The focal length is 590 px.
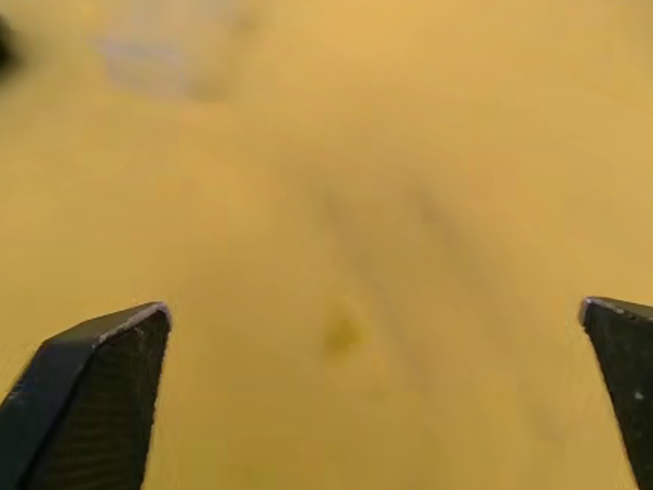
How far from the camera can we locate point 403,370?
0.555 ft

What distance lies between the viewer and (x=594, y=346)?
10.0cm

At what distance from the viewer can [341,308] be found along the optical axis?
18.6cm

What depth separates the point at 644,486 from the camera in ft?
0.275

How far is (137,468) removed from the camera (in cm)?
8.4

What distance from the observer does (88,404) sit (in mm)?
67

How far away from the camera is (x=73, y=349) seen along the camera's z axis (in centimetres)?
7.2

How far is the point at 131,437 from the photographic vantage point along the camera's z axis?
0.268 feet
